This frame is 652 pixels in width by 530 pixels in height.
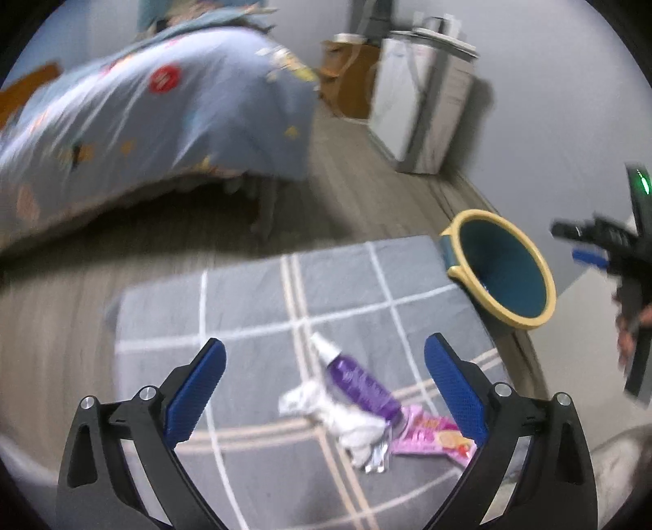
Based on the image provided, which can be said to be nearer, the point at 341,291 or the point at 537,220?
the point at 341,291

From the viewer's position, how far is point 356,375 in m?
0.241

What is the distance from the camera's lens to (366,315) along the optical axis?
31.5cm

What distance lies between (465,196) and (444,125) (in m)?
0.313

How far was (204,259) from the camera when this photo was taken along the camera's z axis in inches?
24.25

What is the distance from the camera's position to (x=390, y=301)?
0.330 meters

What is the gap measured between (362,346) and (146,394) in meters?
0.257

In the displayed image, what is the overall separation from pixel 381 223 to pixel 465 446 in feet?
2.191

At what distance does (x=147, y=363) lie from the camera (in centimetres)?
23.6

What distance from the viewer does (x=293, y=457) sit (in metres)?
0.205

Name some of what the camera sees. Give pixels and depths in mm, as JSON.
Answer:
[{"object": "crumpled white wrapper", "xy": [342, 420], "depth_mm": 207}, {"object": "pink snack packet", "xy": [432, 438], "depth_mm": 204}, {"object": "white appliance", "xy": [424, 110], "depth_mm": 750}, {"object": "purple spray bottle", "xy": [359, 383], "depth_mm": 236}, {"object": "blue printed quilt", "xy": [143, 122], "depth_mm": 378}, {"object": "wooden cabinet", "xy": [351, 78], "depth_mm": 1119}]

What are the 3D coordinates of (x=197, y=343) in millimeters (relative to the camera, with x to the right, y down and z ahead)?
(-156, 90, 266)

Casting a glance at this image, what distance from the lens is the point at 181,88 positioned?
14.32 inches

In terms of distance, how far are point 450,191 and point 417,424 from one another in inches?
39.37

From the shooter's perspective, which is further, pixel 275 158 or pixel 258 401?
pixel 275 158

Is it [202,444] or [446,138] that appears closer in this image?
[202,444]

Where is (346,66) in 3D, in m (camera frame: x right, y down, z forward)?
(0.111, -1.126, 1.054)

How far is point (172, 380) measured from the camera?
0.236ft
